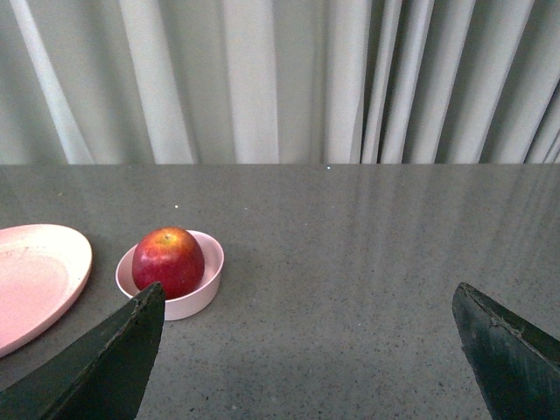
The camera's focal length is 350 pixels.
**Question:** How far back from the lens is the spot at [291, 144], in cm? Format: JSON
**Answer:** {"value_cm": 70.1}

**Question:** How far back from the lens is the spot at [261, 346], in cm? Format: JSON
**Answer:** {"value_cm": 35.4}

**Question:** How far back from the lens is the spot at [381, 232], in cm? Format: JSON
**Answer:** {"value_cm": 51.7}

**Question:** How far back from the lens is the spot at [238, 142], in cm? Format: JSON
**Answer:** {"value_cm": 70.6}

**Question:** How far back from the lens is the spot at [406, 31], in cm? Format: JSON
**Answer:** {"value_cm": 56.3}

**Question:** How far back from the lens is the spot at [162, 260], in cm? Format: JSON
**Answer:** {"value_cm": 36.2}

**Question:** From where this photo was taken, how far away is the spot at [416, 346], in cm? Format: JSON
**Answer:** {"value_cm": 35.1}

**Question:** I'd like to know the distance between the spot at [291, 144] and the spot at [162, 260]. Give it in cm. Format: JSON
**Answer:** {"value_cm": 41.4}

